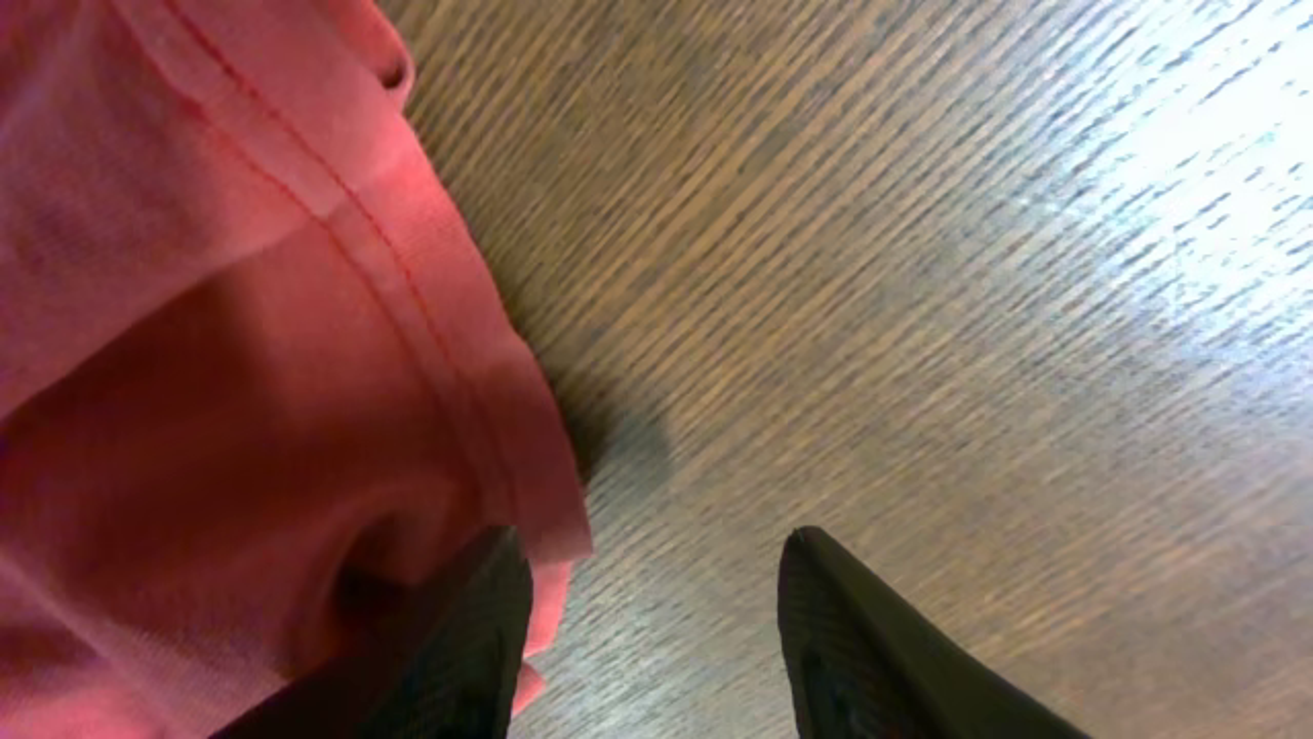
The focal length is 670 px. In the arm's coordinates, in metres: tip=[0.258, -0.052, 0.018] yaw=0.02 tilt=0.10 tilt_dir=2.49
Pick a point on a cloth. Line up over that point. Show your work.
Cloth: pixel (280, 419)
Where the gripper would land: (663, 491)
Gap right in the image ≈ -0.057 m
Gap up in the image ≈ 0.023 m
Image right, in the arm's axes = (cos(yaw), sin(yaw)) = (cos(0.02), sin(0.02)) = (1.000, 0.020)
Image up, in the arm's axes = (-sin(yaw), cos(yaw)) = (-0.020, 1.000)
Move = gap right * image right + gap up * image up = -0.057 * (1.000, 0.020) + 0.023 * (-0.020, 1.000) = (-0.057, 0.022) m
Target = tip + move = (0.258, -0.052) + (-0.057, 0.022) = (0.201, -0.030) m
Length of the move = sqrt((-0.057)^2 + 0.022^2) = 0.061 m
Lined up already (within 0.02 m)? 0.061 >= 0.02, so no
